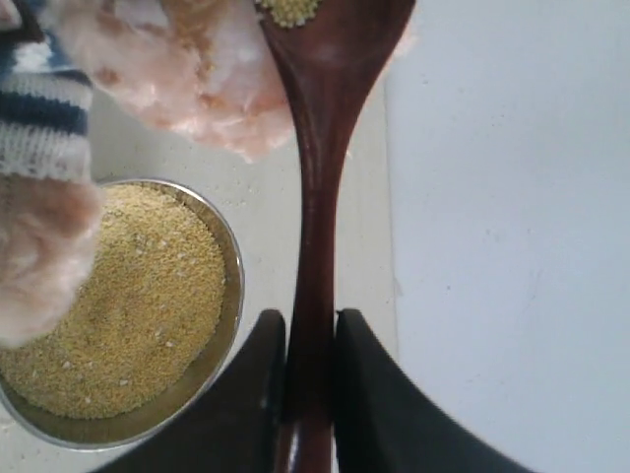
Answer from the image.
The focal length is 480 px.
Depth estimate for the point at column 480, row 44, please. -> 43.7 cm.
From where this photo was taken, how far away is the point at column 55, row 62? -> About 11.8 cm from the camera.
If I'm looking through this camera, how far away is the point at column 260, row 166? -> The depth is 39.1 cm.
